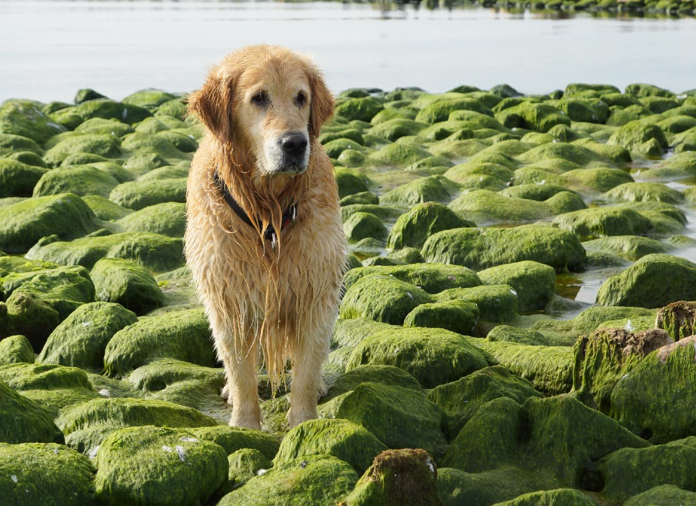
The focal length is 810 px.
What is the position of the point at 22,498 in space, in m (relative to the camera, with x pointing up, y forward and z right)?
(-1.34, 4.39, -1.77)

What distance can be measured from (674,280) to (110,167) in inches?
405

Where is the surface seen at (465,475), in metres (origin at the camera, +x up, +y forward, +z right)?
(-1.35, 4.89, 0.71)

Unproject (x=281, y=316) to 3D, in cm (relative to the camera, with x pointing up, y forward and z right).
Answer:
(-47, 596, -49)

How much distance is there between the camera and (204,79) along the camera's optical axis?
19.5 feet

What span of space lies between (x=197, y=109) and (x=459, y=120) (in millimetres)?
15105

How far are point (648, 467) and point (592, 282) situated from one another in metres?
5.26

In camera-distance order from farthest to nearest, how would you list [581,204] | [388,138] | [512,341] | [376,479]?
[388,138] > [581,204] > [512,341] > [376,479]

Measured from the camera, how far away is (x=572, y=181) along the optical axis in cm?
1471

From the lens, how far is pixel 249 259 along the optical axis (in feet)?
18.7

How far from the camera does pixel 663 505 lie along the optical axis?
4.47 m

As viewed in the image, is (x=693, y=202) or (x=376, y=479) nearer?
(x=376, y=479)

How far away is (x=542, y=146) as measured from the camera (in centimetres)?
1672

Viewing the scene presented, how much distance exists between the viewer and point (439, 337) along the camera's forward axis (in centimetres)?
694

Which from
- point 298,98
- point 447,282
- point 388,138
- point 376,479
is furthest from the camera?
point 388,138

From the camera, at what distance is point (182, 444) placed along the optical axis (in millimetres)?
4777

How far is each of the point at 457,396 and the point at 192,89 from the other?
1065 inches

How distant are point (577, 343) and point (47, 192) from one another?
9879 millimetres

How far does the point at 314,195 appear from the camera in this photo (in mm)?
5766

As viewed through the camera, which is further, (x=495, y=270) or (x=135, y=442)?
(x=495, y=270)

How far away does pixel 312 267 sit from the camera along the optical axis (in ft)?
19.0

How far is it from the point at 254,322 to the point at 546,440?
7.21 ft

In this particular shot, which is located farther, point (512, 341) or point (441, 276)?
point (441, 276)
